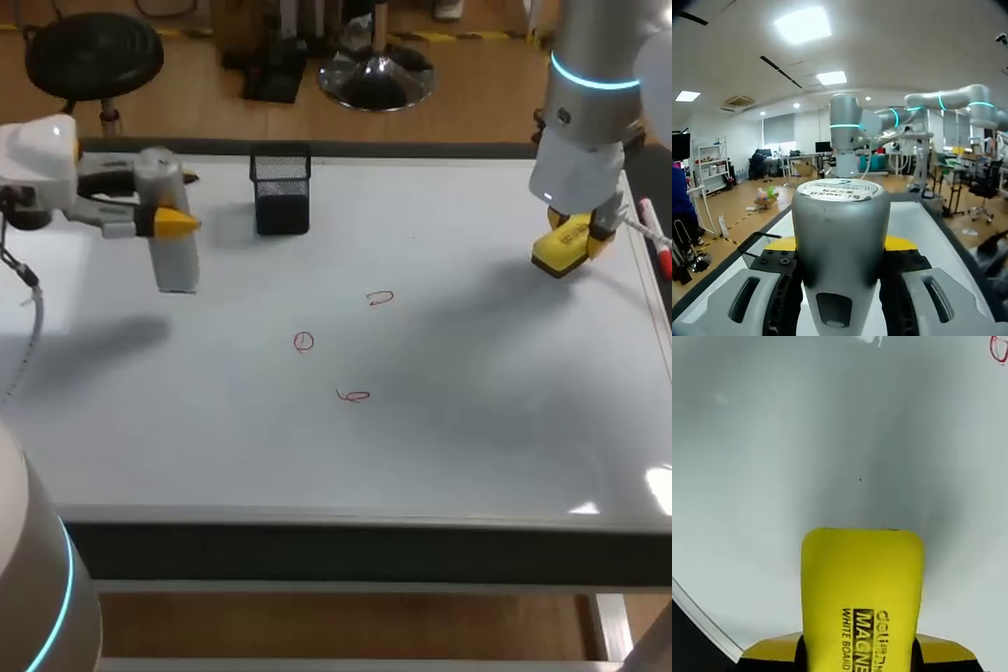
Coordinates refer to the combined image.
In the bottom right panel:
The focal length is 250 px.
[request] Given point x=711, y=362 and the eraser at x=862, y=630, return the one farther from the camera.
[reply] Point x=711, y=362.
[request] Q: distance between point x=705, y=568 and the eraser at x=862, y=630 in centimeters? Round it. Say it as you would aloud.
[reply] Fourteen centimetres.
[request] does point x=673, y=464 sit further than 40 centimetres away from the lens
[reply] No.
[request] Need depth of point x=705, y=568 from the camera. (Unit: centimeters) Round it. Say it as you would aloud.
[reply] Seventeen centimetres.
